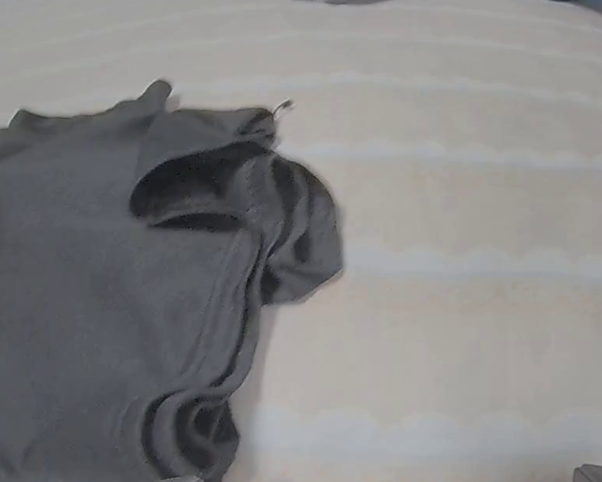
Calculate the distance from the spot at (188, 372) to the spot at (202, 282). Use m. about 0.04 meters
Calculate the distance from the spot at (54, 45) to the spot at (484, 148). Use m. about 0.48 meters
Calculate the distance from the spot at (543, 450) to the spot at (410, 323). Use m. about 0.07 meters
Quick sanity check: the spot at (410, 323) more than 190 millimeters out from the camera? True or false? false
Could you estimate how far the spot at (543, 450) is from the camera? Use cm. about 11 centimeters
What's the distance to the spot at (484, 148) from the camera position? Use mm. about 214 millimeters
